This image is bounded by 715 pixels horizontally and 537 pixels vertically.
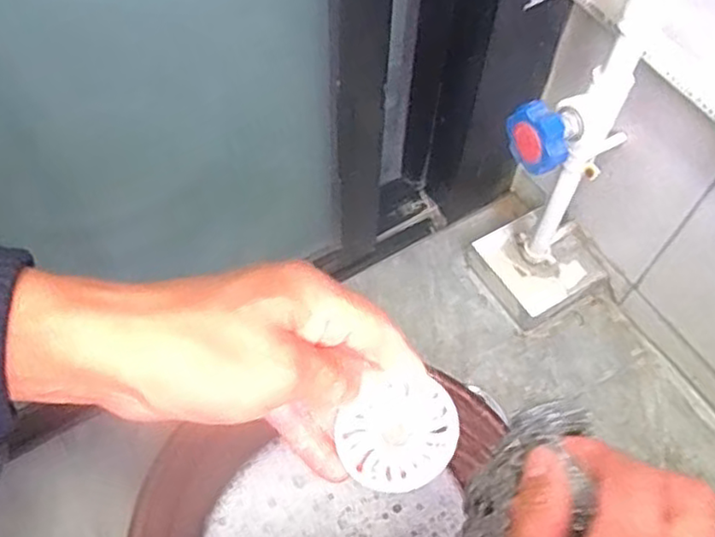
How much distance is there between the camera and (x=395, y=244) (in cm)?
76.0

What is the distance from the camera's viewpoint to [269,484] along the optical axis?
60.9 centimetres

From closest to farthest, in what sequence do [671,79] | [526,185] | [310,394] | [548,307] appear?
[310,394]
[671,79]
[548,307]
[526,185]

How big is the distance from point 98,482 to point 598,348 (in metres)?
0.514

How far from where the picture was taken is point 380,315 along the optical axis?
30.5cm

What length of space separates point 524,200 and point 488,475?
19.90 inches

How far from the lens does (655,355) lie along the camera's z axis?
0.707m

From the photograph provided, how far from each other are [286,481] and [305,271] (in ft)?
1.259

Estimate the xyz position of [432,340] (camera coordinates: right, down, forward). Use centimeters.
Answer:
(7.8, 7.5, 70.4)

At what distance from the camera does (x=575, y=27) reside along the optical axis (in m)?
0.591

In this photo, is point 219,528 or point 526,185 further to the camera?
point 526,185

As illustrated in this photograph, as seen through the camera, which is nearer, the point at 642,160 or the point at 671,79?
the point at 671,79

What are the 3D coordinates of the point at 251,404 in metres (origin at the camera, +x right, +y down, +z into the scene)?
(-0.041, 0.053, 0.260)

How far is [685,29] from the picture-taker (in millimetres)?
482

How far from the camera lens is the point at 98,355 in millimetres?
246

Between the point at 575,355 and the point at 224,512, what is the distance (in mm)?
384

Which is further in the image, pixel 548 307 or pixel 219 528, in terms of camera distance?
pixel 548 307

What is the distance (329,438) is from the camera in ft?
1.067

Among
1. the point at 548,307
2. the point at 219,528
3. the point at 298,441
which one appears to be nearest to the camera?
the point at 298,441

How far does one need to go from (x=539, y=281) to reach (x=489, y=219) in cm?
11.1

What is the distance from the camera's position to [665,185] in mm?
596

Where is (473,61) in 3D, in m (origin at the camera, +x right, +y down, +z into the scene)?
(0.101, -0.179, 0.587)

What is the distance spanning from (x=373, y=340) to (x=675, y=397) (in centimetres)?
49.7
